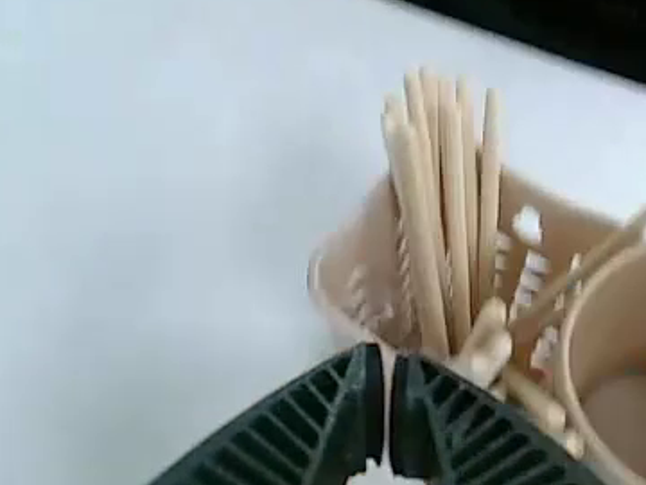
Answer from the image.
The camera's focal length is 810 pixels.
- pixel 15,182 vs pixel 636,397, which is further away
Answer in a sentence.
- Pixel 15,182 sits farther back.
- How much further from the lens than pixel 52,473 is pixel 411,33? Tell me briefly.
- Around 10.3 centimetres deeper.
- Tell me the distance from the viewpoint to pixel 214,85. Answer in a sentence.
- It's roughly 47.6 centimetres from the lens.
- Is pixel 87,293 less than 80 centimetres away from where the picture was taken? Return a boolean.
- True
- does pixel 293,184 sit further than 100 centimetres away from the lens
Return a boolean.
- False
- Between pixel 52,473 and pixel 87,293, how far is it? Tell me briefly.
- approx 8.7 centimetres
